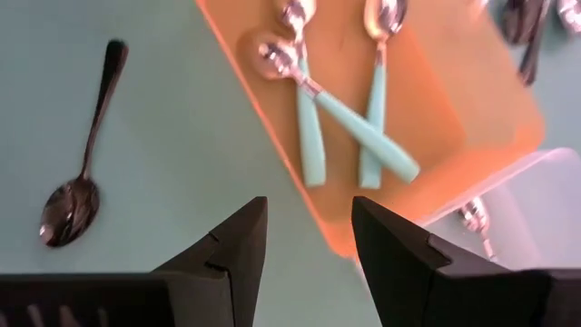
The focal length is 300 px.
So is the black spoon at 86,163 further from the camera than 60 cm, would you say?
no
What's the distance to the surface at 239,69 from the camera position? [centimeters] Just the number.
26
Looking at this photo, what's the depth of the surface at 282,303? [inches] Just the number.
10
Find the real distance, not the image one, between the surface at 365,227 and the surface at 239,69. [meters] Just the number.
0.21
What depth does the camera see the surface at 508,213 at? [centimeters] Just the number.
29
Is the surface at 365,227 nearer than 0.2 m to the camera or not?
yes
